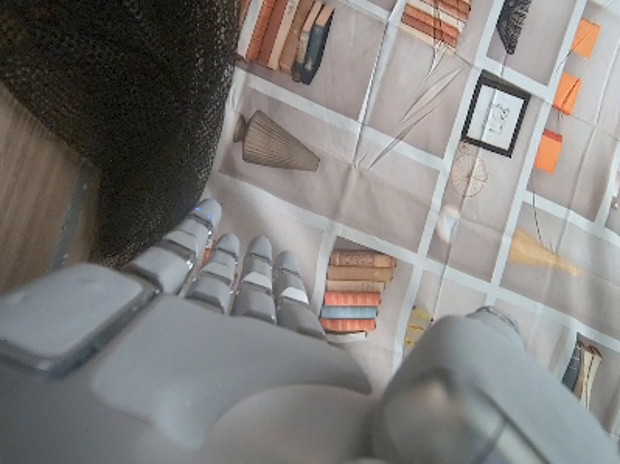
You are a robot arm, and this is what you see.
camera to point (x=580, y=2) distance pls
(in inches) Approx. 23.8 inches.
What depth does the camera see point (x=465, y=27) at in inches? Approx. 22.6 inches.
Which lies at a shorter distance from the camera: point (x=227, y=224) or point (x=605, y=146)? Point (x=227, y=224).
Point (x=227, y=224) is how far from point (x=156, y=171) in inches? Approx. 11.2 inches.
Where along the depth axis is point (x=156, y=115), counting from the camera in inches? Approx. 7.8 inches.
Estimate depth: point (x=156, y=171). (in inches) Approx. 9.3 inches.
